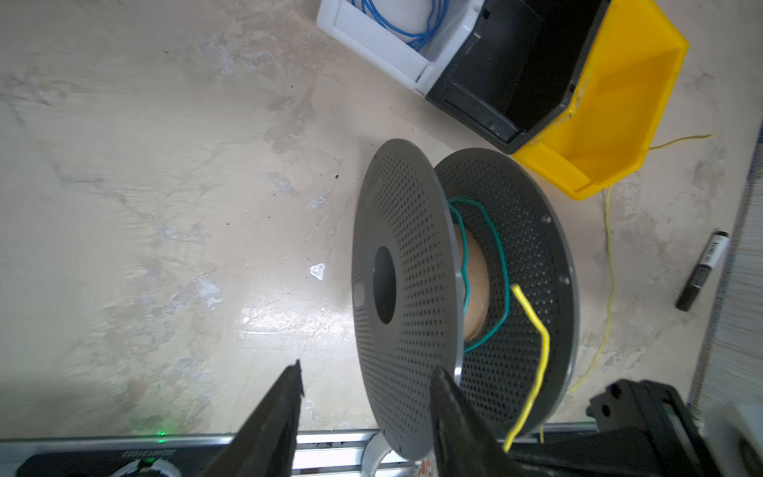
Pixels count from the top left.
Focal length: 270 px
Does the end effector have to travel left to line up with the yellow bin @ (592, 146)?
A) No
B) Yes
A
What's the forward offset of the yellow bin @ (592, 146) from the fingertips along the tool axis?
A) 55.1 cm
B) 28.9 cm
B
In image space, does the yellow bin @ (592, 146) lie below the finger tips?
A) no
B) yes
A
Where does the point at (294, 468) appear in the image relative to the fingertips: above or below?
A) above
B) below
B
